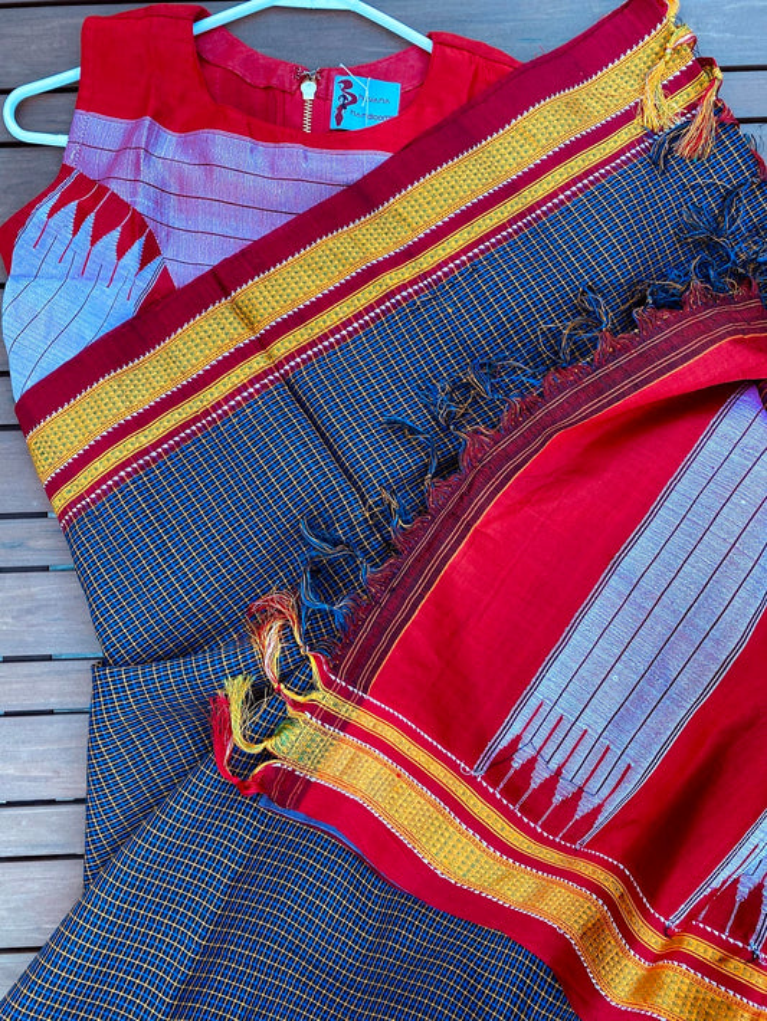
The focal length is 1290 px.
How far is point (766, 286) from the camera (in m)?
0.953
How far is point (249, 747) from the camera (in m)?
0.915
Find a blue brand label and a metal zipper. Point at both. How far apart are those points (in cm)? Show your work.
Blue brand label: pixel (363, 102), depth ≈ 103.1 cm
Metal zipper: pixel (308, 95), depth ≈ 102.8 cm
Gap in the image plane ≈ 4.4 cm
Depth gap = 103.1 - 102.8 = 0.3 cm
Distance = sqrt(gap in the image plane^2 + depth gap^2) = sqrt(4.4^2 + 0.3^2) = 4.4 cm
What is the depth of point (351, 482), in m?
0.965
